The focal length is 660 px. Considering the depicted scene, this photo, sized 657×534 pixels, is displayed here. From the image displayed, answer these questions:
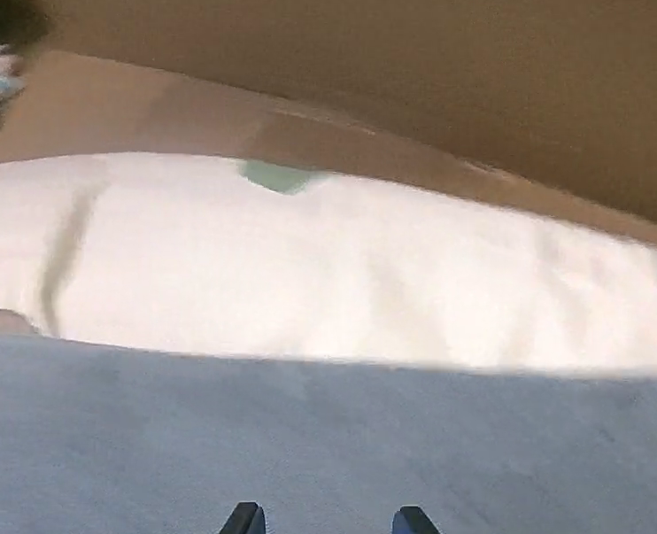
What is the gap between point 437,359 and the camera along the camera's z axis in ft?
0.715

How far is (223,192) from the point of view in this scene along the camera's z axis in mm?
300

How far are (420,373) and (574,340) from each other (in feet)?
0.174

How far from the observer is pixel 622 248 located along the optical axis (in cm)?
22.4

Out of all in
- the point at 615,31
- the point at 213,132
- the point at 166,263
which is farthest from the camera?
the point at 213,132

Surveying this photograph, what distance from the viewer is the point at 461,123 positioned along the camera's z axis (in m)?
0.284

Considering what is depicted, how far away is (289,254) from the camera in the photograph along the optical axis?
0.264 m

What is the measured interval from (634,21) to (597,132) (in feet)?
0.185

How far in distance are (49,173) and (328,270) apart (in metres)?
0.201

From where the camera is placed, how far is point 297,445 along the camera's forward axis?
209mm

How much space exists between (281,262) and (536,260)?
99 mm

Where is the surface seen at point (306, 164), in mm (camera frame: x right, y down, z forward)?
(-10, -49, 314)

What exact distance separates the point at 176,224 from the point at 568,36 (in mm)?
184

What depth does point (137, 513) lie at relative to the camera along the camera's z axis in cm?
20.8

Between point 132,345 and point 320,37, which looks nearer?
point 132,345

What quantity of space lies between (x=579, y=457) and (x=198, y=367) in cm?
13.8

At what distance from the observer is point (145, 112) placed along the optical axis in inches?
15.88

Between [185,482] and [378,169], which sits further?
[378,169]

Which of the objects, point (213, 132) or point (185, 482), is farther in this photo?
point (213, 132)

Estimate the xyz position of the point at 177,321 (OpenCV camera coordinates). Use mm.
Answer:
(-60, 21, 260)

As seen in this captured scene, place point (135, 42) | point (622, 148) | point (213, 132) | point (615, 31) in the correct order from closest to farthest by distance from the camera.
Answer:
point (615, 31), point (622, 148), point (213, 132), point (135, 42)

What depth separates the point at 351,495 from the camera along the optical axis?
193mm

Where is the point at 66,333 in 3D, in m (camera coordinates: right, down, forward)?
(-0.116, 0.027, 0.275)
